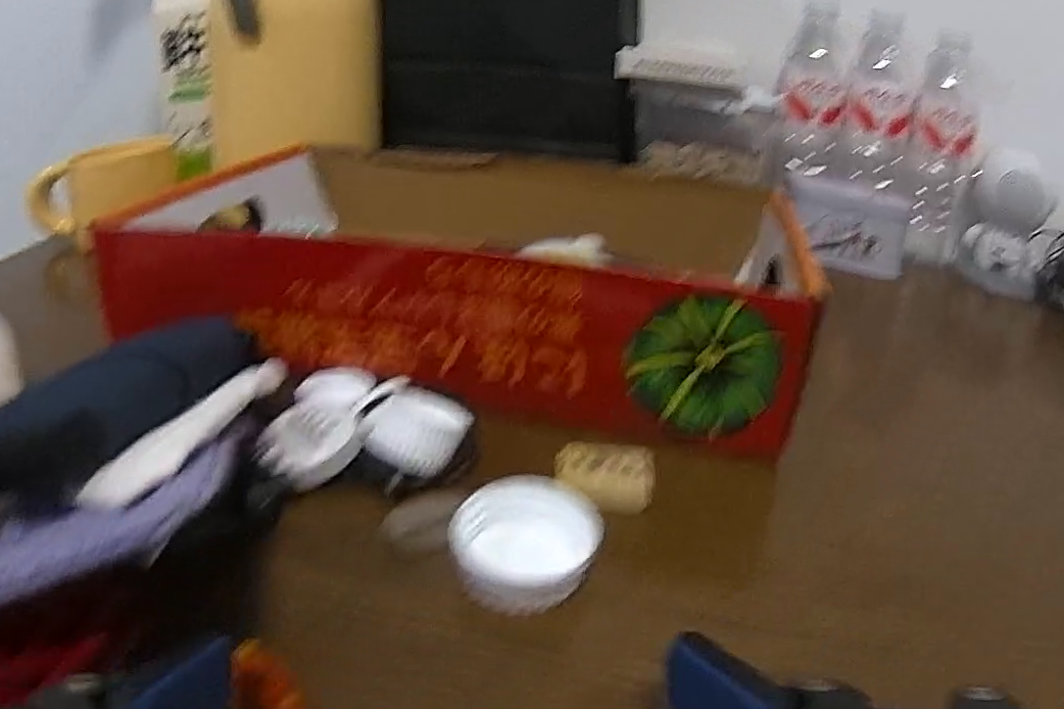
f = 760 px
1. Compared to 70 mm, is the white cap wider?
Nope.
2. Tell me how wide the beige block is. I need it in millimeters. A rough figure will do.
34 mm
3. Looking at this photo, what's the depth of the white cap, in millimeters? A rough figure will do.
Its depth is about 213 mm.
4. Which one's further back, the red cardboard box or the purple cloth?
Looks like the red cardboard box.
